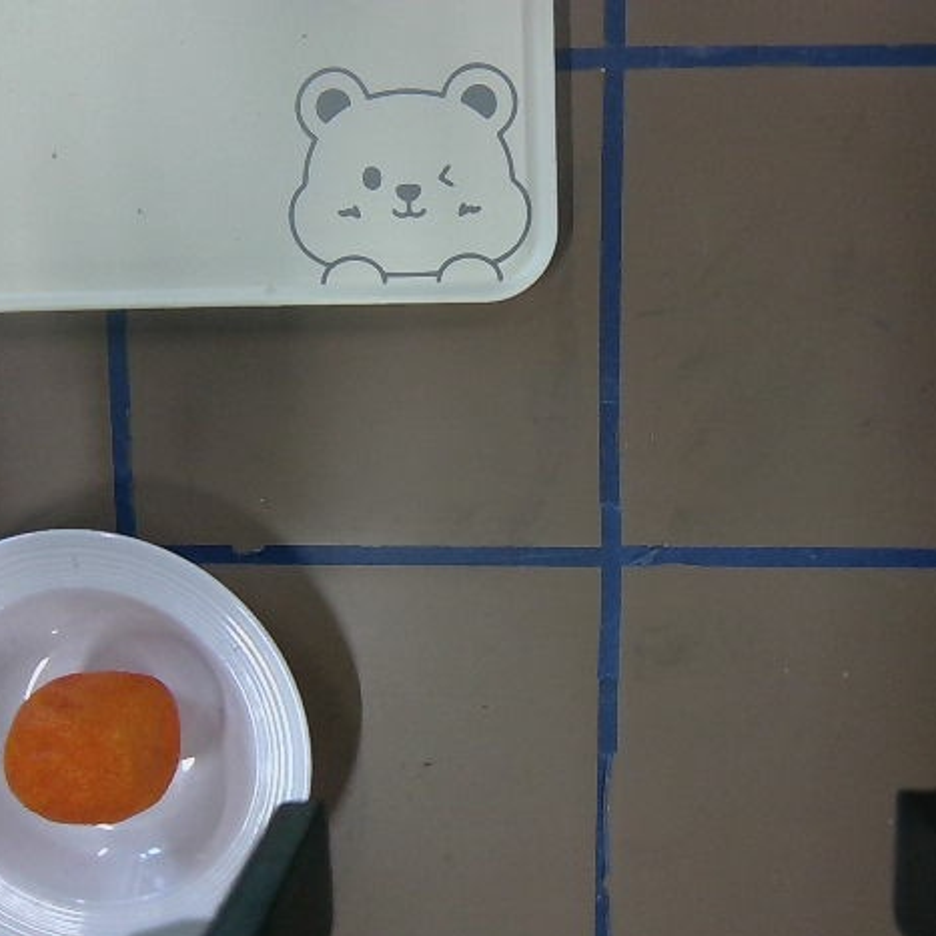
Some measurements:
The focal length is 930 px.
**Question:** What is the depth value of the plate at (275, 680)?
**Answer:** Roughly 0.448 m.

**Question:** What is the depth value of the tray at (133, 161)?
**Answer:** Roughly 0.449 m.

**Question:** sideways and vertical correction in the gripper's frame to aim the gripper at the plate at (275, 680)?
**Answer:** Left by 0.139 m / down by 0.070 m.

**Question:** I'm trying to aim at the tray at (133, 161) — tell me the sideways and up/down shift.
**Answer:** Left by 0.208 m / up by 0.179 m.

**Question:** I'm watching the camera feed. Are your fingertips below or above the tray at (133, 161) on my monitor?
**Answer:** Below.

